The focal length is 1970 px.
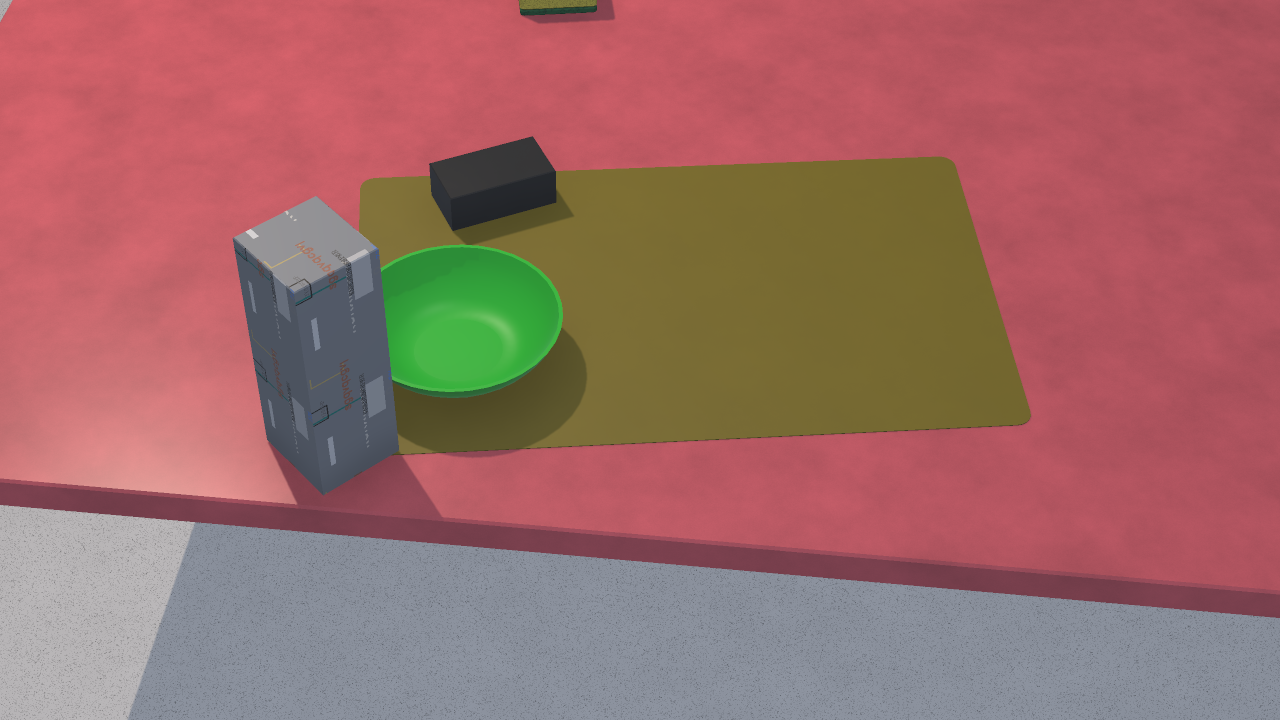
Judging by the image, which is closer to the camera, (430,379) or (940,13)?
(430,379)

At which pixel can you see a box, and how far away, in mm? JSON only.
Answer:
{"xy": [493, 183], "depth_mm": 1593}

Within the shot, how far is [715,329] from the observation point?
60.10 inches

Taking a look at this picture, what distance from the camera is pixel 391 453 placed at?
1.43 metres

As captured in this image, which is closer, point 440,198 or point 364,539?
point 440,198

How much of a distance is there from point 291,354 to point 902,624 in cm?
104.4

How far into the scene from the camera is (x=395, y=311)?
1.51 m

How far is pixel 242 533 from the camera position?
2.25m

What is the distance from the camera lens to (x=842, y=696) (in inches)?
82.72

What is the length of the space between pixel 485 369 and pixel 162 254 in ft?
0.97

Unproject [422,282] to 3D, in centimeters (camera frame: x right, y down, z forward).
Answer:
(-16.9, -6.0, 152.8)

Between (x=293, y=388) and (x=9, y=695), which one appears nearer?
(x=293, y=388)

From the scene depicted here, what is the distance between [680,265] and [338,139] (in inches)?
12.98

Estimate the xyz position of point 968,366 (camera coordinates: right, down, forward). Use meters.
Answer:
(0.250, 0.005, 1.502)

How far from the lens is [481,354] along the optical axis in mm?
1497

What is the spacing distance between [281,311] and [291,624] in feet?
3.06

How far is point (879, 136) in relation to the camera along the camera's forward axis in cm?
170.2

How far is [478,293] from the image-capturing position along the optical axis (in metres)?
1.53
